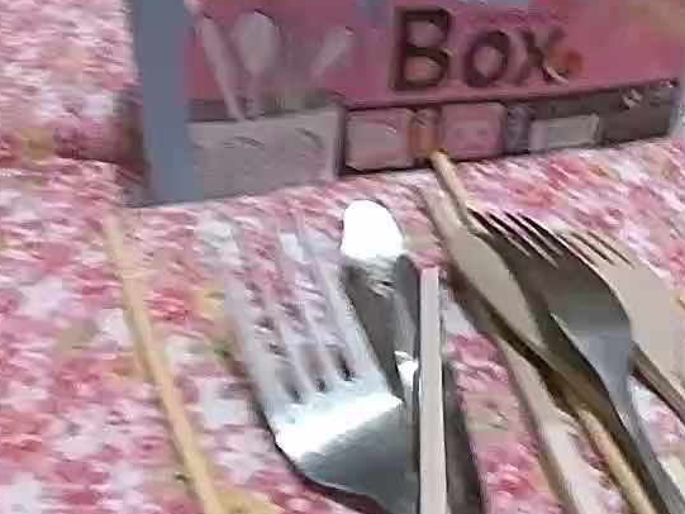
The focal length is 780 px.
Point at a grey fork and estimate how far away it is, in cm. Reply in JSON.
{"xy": [331, 408], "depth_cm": 15.8}
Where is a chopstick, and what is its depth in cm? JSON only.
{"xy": [127, 266], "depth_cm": 18.9}
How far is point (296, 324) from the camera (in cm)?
17.7
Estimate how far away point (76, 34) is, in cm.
28.2
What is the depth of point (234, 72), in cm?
19.3
